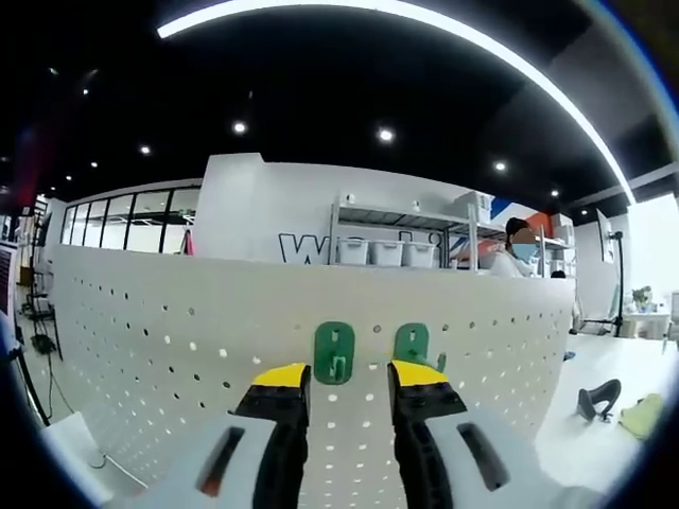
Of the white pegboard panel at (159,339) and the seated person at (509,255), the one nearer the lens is the white pegboard panel.
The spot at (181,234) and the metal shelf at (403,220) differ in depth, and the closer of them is the metal shelf at (403,220).
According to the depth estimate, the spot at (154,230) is 2.8 m from the camera.
